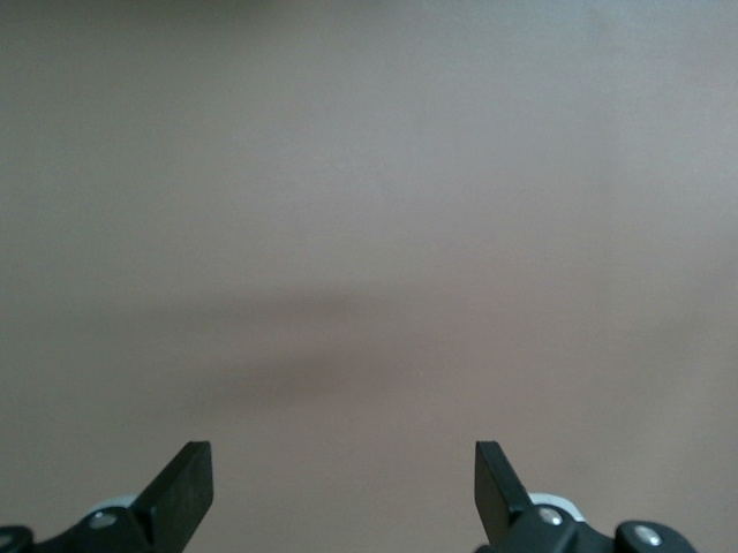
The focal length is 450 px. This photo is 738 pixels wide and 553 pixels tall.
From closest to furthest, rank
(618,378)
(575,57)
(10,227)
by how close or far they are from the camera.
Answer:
(10,227) < (575,57) < (618,378)

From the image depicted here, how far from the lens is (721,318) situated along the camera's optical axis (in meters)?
0.573

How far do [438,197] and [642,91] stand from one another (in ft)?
0.906

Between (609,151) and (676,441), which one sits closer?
(609,151)

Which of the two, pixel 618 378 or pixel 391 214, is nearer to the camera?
pixel 391 214

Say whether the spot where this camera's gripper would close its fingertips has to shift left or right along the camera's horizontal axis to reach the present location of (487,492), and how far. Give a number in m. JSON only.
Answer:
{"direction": "right", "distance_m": 0.045}

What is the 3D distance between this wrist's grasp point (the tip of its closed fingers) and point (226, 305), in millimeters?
360

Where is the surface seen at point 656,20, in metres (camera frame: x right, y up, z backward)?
(0.329, 0.303, -0.514)

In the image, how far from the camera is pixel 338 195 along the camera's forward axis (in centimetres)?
49.1

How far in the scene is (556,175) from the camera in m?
0.520

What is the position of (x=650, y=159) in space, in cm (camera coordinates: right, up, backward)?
(33.5, 14.7, -53.4)

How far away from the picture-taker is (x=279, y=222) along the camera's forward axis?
19.14 inches

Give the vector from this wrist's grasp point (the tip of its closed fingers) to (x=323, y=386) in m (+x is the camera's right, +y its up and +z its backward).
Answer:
(-0.046, -0.059, -0.351)

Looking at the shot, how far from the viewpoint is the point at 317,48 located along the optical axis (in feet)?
1.540

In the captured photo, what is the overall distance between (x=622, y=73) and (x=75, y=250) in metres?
0.639

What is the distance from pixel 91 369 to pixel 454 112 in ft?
1.597

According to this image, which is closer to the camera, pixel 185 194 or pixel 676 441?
pixel 185 194

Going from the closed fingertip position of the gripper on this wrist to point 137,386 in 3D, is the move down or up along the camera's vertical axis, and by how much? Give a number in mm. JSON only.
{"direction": "down", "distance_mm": 53}

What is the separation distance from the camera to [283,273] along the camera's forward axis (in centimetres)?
49.4

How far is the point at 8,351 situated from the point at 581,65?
703mm

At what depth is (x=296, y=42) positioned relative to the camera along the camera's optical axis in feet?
1.529

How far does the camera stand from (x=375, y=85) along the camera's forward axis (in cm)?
48.2

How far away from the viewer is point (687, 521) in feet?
1.979

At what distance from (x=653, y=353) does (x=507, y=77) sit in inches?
15.25

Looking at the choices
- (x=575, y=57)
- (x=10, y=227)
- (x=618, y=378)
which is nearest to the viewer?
(x=10, y=227)

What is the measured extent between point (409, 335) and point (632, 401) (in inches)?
12.18

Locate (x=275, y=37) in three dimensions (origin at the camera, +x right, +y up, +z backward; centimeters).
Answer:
(-10.2, 25.5, -46.3)
